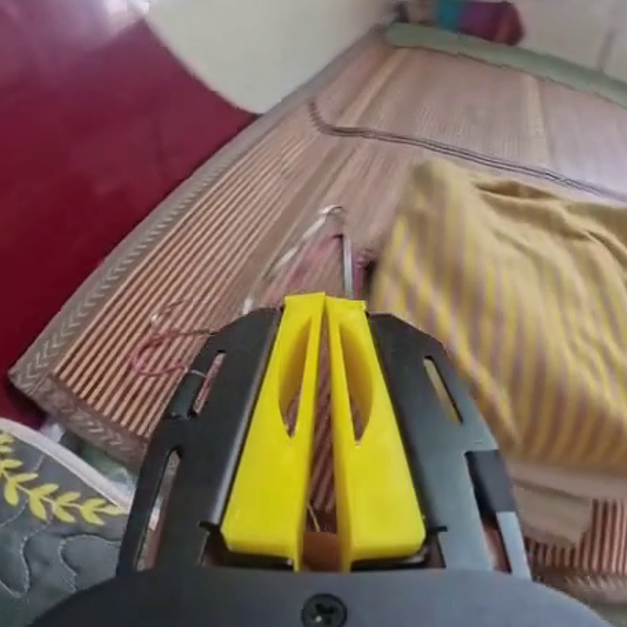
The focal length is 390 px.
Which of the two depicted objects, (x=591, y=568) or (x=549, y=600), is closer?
(x=549, y=600)

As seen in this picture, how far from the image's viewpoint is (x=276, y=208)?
69.3 cm

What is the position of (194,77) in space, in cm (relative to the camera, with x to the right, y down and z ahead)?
(-19.9, -38.9, 56.0)

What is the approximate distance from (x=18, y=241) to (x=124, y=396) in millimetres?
226

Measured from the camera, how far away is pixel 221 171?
2.046 ft

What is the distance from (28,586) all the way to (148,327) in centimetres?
35.9

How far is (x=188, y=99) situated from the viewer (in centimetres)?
55.9

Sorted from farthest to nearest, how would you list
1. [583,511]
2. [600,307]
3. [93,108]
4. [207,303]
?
[207,303] > [93,108] > [600,307] > [583,511]

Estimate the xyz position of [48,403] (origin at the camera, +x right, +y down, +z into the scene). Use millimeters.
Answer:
(-322, 107, 402)

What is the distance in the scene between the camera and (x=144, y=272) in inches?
20.01

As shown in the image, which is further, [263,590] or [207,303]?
[207,303]

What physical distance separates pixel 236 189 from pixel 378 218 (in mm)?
256

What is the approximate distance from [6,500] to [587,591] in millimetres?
595

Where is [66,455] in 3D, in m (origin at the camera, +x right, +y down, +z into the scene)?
(-0.211, 0.119, 0.280)

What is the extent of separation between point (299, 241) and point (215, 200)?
15.4 centimetres

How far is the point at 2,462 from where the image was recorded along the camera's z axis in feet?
0.83

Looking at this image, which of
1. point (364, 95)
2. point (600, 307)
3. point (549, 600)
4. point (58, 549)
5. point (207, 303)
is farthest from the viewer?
point (364, 95)

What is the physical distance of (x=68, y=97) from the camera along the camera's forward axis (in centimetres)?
37.3

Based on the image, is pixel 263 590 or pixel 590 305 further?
pixel 590 305

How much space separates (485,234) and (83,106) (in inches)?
19.94

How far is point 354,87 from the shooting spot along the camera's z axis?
41.53 inches

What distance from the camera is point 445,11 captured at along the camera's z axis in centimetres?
153.6

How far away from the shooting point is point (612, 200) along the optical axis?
73.9cm
